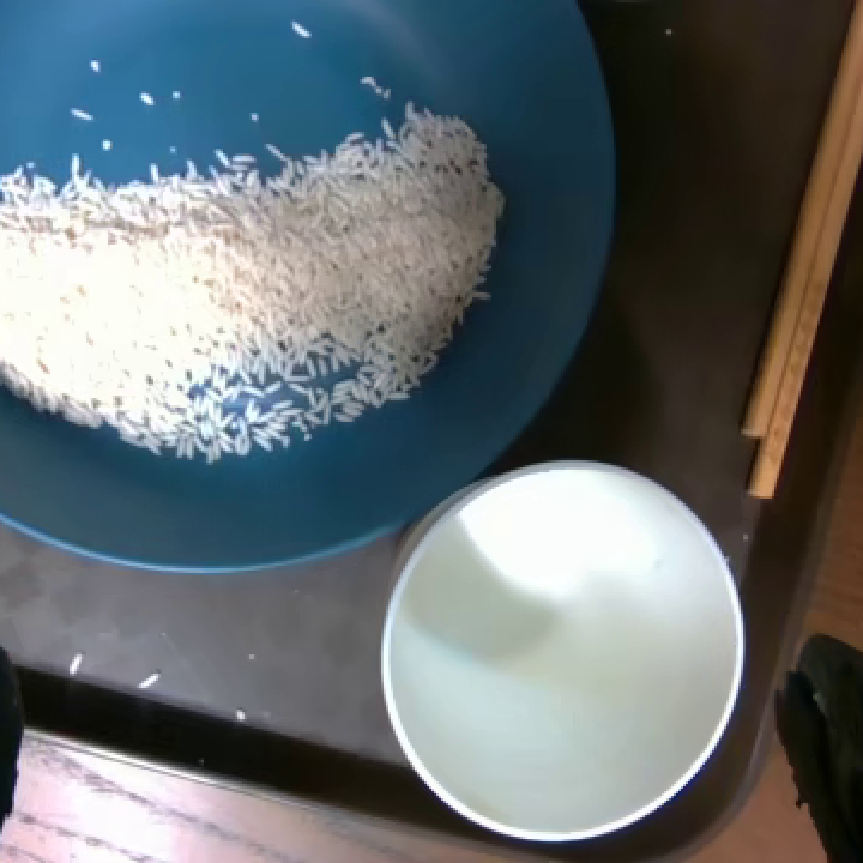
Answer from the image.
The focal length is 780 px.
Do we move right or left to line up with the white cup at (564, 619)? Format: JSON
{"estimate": "right"}

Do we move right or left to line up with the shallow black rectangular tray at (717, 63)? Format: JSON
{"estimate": "right"}

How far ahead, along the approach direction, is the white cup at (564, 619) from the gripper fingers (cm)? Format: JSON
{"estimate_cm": 12.2}

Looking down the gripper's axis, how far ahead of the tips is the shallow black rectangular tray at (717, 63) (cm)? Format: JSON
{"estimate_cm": 21.0}

